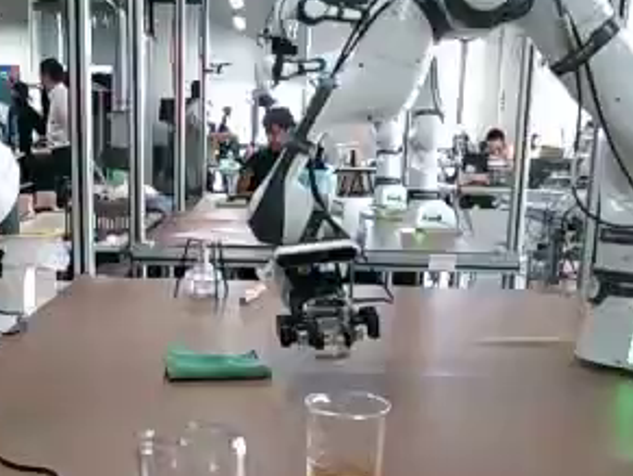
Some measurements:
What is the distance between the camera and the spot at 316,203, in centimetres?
About 120.8 cm.
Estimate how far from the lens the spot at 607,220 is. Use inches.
About 51.3 in.
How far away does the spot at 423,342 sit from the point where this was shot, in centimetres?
About 141.4 cm.
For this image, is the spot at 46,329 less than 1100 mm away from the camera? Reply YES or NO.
NO.
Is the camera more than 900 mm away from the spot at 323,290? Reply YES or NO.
YES.
